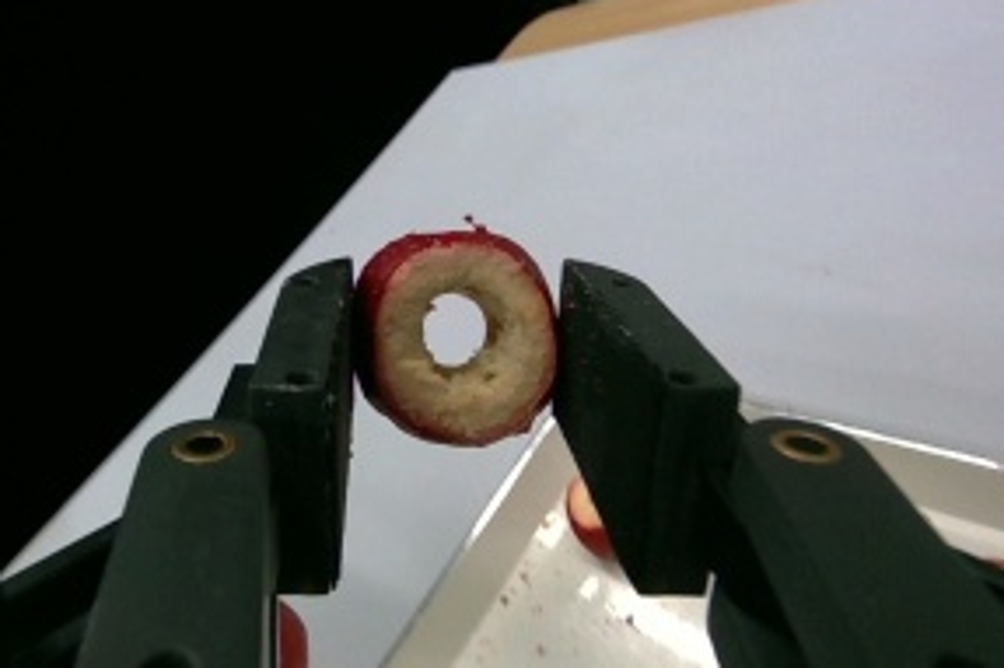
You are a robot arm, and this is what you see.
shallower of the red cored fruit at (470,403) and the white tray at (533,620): The red cored fruit
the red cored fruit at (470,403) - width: 2.2 centimeters
